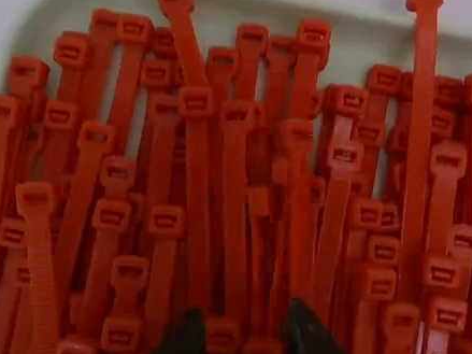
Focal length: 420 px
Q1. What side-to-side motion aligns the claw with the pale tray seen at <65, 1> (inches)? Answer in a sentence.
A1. To be in line with the pale tray seen at <65, 1>, the fingertips should slide 2.1 inches left.

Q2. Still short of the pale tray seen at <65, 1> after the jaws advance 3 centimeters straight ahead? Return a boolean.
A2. true

